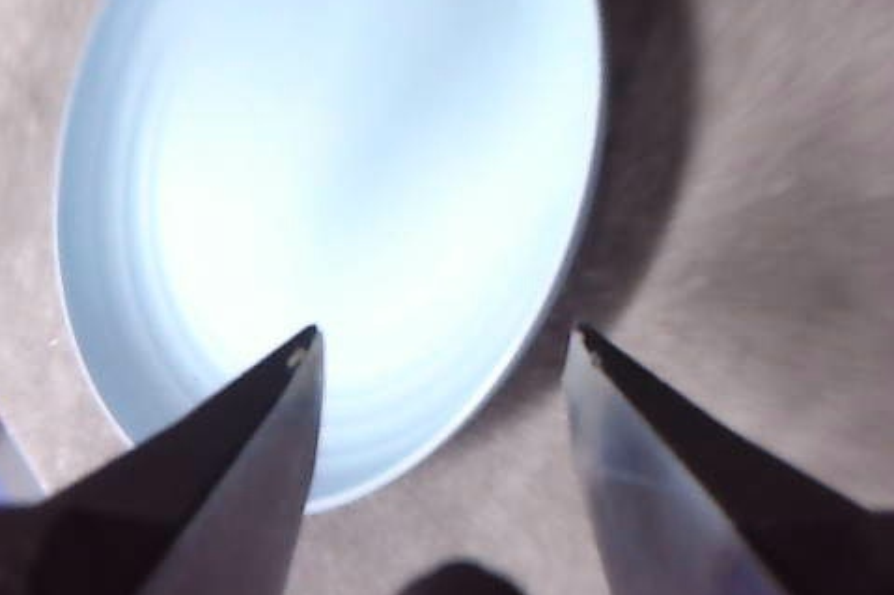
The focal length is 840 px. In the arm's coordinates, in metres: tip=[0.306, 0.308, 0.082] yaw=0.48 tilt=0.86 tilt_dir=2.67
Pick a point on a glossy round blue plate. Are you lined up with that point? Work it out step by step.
Glossy round blue plate: at (342, 131)
Going straight down, the gripper lands at: (622, 377)
Error right in the picture ≈ -0.082 m
Error up in the picture ≈ 0.073 m
Picture right, in the arm's axes = (cos(yaw), sin(yaw)) = (cos(0.48), sin(0.48)) = (0.887, 0.462)
Picture up, in the arm's axes = (-sin(yaw), cos(yaw)) = (-0.462, 0.887)
Move = error right × picture right + error up × picture up = -0.082 × (0.887, 0.462) + 0.073 × (-0.462, 0.887) = (-0.106, 0.027) m
New position = tip + move = (0.306, 0.308) + (-0.106, 0.027) = (0.200, 0.335) m
Length of the move = √((-0.106)² + 0.027²) = 0.109 m
Lined up (within 0.02 m)? 0.109 ≥ 0.02, so no
